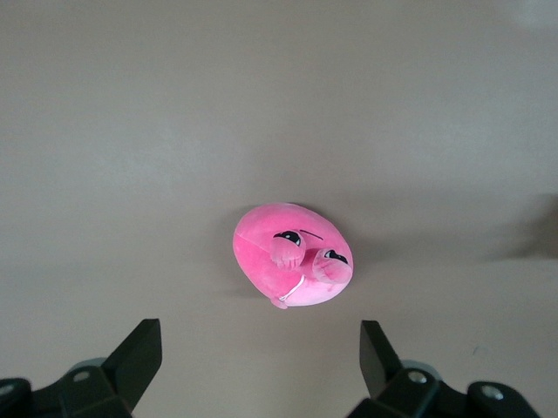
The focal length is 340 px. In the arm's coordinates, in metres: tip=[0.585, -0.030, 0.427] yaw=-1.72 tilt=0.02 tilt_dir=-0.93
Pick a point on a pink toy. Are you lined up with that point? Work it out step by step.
Pink toy: at (291, 252)
Where the gripper would land: (270, 249)
Error right in the picture ≈ 0.026 m
Error up in the picture ≈ -0.002 m
Picture right, in the arm's axes = (cos(yaw), sin(yaw)) = (cos(-1.72), sin(-1.72)) = (-0.149, -0.989)
Picture up, in the arm's axes = (-sin(yaw), cos(yaw)) = (0.989, -0.149)
Move = error right * picture right + error up * picture up = 0.026 * (-0.149, -0.989) + (-0.002) * (0.989, -0.149) = (-0.006, -0.025) m
New position = tip + move = (0.585, -0.030) + (-0.006, -0.025) = (0.579, -0.055) m
Distance to move = sqrt((-0.006)^2 + (-0.025)^2) = 0.026 m
Lined up (within 0.02 m)? 0.026 >= 0.02, so no
